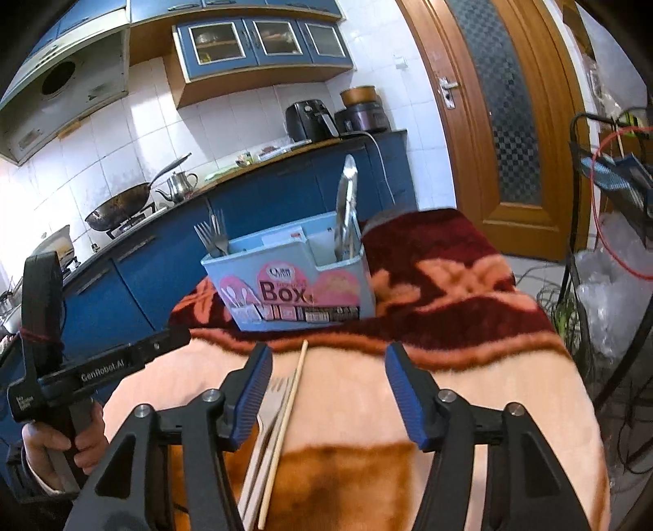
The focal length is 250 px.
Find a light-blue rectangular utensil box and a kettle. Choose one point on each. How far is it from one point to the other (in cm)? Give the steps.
Light-blue rectangular utensil box: at (280, 277), depth ≈ 26.1 cm
Kettle: at (180, 188), depth ≈ 99.3 cm
Gap across the image ≈ 79.7 cm
Depth gap = 99.3 - 26.1 = 73.2 cm
Straight-line distance = √(gap across the image² + depth gap²) = √(79.7² + 73.2²) = 108.2 cm
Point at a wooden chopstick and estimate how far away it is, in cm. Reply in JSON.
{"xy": [305, 345], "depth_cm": 25.6}
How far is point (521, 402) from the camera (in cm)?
12.9
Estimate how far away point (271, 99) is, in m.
1.226
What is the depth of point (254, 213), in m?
0.869
